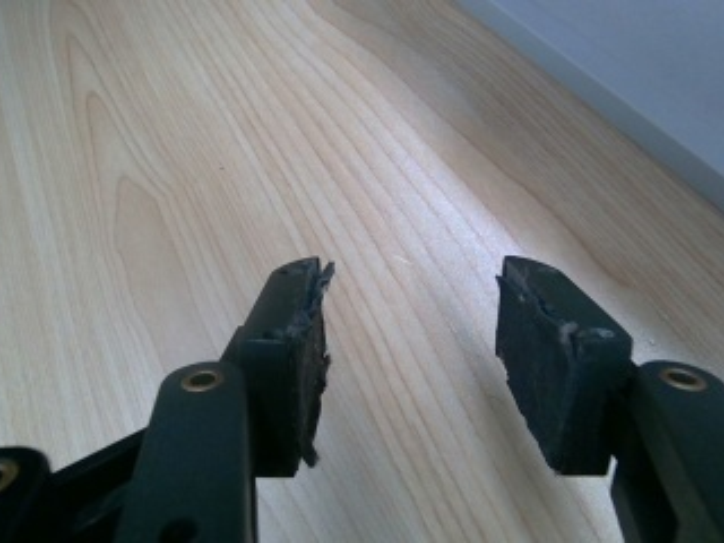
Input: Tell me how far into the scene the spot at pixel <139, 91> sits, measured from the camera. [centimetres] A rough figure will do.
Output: The spot at pixel <139, 91> sits about 23cm away.
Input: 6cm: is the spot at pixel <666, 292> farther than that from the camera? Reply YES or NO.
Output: YES.
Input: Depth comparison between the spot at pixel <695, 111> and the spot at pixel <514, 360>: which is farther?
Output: That would be the spot at pixel <695, 111>.
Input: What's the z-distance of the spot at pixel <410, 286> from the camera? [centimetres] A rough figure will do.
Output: That's 16cm.
